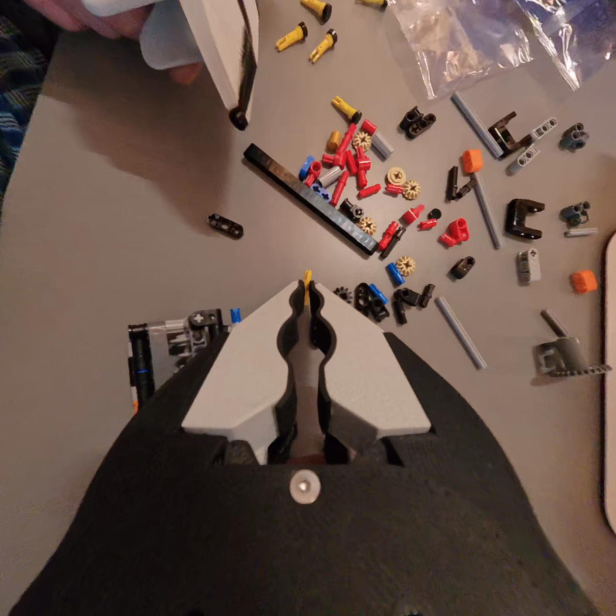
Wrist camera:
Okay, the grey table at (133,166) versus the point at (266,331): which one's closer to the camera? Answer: the point at (266,331)
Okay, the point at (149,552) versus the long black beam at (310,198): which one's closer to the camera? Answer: the point at (149,552)
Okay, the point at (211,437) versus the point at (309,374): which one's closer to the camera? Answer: the point at (211,437)
